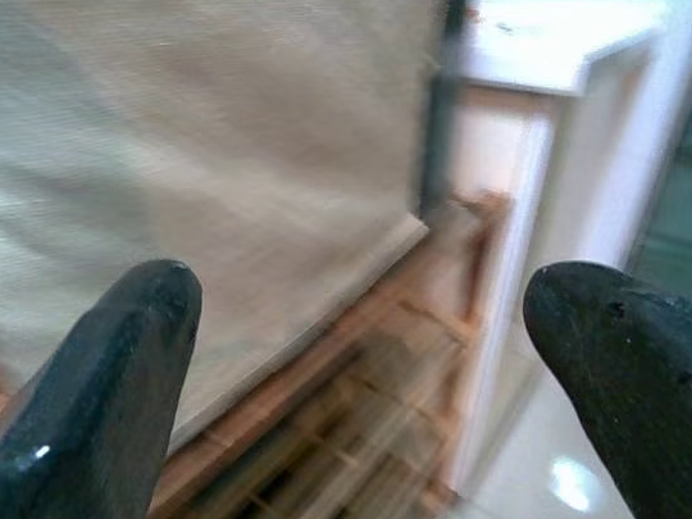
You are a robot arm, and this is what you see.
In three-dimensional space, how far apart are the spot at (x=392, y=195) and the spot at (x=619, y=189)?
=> Around 85.0 cm.
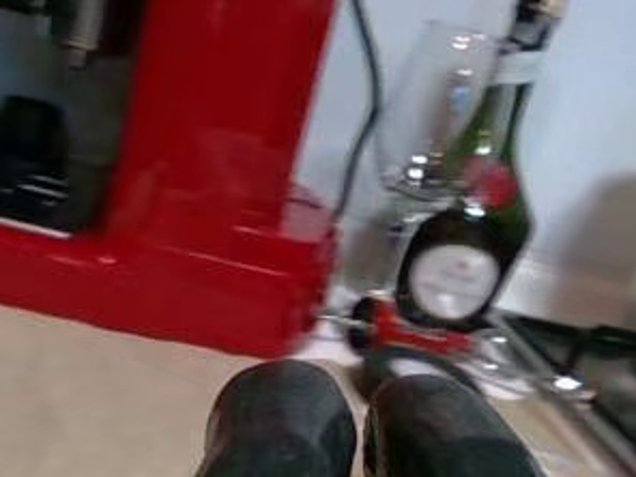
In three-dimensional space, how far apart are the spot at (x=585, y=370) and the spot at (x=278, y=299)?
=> Around 24.1 cm.
